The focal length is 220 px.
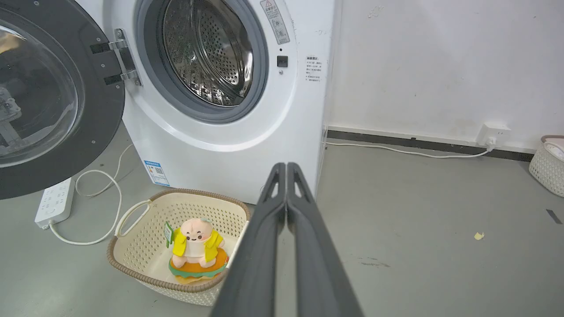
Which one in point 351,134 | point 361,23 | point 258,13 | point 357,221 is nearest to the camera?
point 258,13

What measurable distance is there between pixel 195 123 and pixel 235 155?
143 millimetres

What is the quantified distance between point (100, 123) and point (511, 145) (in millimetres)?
1492

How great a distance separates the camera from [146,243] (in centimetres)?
57.0

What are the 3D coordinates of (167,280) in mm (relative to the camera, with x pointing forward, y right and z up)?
(542, -287, -317)

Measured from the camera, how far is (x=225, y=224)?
2.039ft

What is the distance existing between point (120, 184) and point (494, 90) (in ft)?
4.99

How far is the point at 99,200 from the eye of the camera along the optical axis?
794mm

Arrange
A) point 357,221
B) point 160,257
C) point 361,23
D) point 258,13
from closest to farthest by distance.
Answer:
point 258,13, point 160,257, point 357,221, point 361,23

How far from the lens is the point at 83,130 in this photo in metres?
0.51

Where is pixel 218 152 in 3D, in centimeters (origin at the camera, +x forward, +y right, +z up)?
(62.1, -17.7, 1.0)

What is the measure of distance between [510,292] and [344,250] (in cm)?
41.6

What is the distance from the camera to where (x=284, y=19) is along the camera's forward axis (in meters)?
0.40

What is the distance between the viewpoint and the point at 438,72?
821 millimetres

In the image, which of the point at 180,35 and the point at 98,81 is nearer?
the point at 98,81

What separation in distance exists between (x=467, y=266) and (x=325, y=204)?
42.2 centimetres

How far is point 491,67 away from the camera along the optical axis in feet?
2.50

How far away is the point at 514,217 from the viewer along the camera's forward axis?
2.228 feet

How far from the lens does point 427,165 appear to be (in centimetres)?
91.8

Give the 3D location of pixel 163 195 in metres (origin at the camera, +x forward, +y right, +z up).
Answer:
(0.599, -0.326, -0.110)

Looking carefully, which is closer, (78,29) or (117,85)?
(78,29)

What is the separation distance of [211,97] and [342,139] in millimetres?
706

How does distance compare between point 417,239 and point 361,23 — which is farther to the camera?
point 361,23
